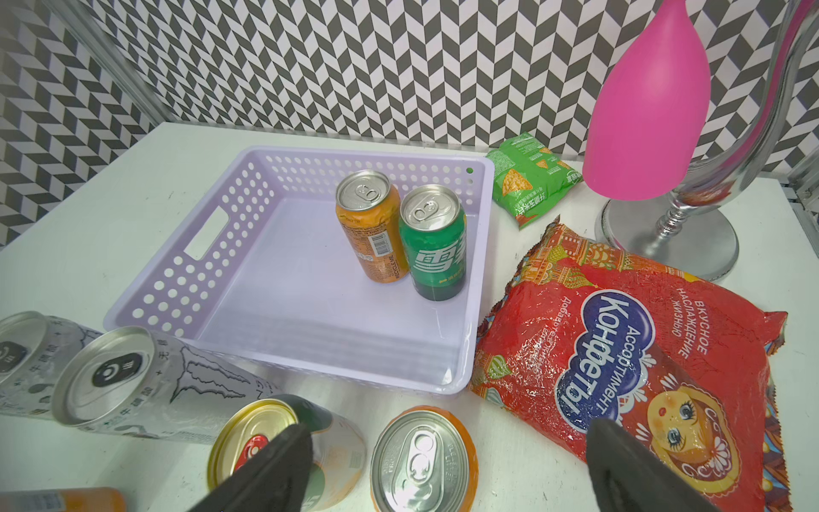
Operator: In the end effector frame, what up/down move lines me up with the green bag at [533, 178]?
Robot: up by 15 millimeters
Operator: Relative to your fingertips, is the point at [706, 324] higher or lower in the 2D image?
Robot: higher
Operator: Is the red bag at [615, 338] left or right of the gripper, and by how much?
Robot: right by 160 millimeters
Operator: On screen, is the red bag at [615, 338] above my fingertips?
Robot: yes
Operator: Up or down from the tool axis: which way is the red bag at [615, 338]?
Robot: down
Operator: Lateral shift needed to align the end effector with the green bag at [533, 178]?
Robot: right by 136 millimeters
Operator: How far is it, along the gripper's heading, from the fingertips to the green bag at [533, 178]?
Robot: about 346 millimeters
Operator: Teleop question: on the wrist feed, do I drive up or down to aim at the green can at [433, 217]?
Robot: up
